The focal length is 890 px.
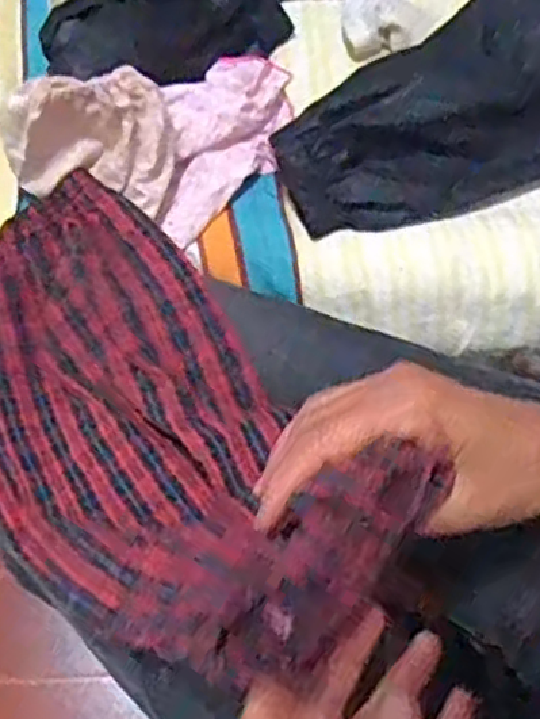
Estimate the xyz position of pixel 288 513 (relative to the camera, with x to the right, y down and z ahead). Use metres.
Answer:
(0.007, 0.057, 0.338)

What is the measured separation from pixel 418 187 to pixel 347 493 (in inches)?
11.63

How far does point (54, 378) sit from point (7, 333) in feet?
0.16

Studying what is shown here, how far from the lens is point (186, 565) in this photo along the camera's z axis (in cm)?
34.4

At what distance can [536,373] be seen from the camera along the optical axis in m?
0.62

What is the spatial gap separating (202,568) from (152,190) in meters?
0.26

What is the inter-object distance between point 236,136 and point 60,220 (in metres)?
0.12

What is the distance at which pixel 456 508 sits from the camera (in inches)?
14.23

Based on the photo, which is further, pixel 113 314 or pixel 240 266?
pixel 240 266

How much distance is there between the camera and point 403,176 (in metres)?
0.56

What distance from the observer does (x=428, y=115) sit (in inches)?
22.21

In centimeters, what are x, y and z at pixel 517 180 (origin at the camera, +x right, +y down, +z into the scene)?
(16.0, -11.6, 58.3)

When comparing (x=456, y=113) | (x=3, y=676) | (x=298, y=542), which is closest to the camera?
(x=298, y=542)

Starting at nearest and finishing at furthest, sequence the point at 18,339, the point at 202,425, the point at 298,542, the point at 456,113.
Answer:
the point at 298,542, the point at 202,425, the point at 18,339, the point at 456,113

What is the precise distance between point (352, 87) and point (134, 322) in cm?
20.9

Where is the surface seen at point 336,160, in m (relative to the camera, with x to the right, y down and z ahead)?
(0.041, -0.124, 0.553)

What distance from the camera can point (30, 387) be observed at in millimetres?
491

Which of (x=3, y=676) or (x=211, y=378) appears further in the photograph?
(x=3, y=676)

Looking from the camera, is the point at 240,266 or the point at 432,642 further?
the point at 240,266

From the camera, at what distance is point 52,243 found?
0.52m

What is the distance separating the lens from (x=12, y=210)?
0.56 metres

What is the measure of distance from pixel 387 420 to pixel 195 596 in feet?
0.34

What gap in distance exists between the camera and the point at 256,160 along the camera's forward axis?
1.871 ft
